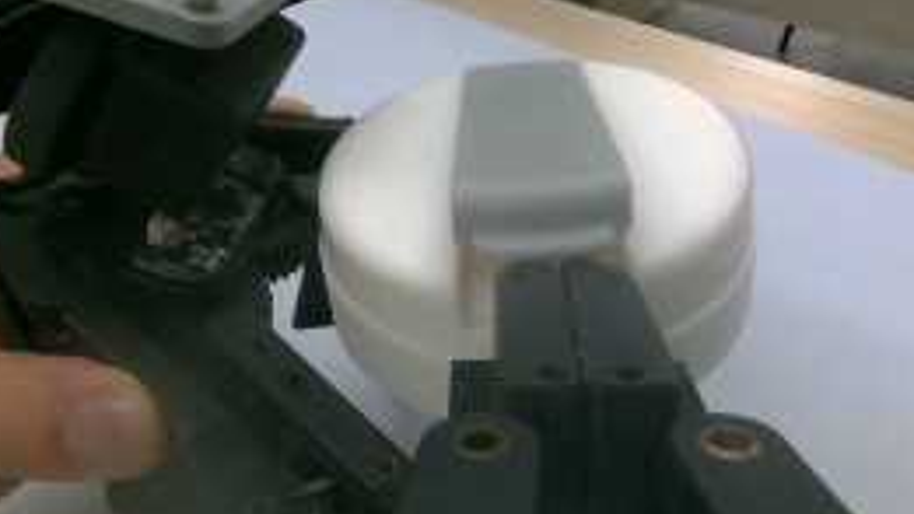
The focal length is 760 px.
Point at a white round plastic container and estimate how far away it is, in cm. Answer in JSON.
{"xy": [411, 281], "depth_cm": 9.9}
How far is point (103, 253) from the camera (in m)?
0.136
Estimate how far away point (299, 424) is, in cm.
12.7
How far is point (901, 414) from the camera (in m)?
0.229
